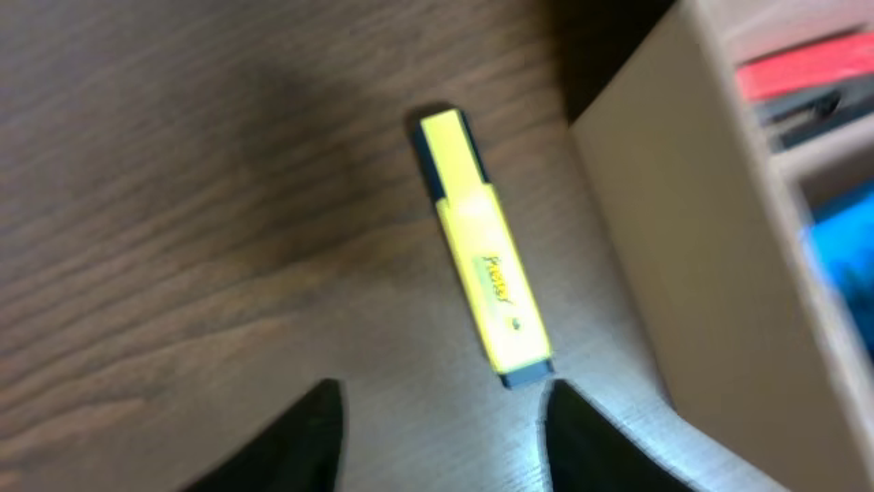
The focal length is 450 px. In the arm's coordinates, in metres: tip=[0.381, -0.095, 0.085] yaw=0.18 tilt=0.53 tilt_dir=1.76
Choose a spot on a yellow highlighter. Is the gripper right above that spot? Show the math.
Yellow highlighter: pixel (462, 190)
Where the gripper would land: (439, 341)
Error right in the image ≈ 0.008 m
Error up in the image ≈ 0.063 m
Image right, in the arm's axes = (cos(yaw), sin(yaw)) = (cos(0.18), sin(0.18)) = (0.984, 0.179)
Image up, in the arm's axes = (-sin(yaw), cos(yaw)) = (-0.179, 0.984)
Move = error right × image right + error up × image up = 0.008 × (0.984, 0.179) + 0.063 × (-0.179, 0.984) = (-0.003, 0.063) m
Target = tip + move = (0.381, -0.095) + (-0.003, 0.063) = (0.378, -0.032) m
Distance to move = √((-0.003)² + 0.063²) = 0.063 m
Lined up (within 0.02 m)? 0.063 ≥ 0.02, so no
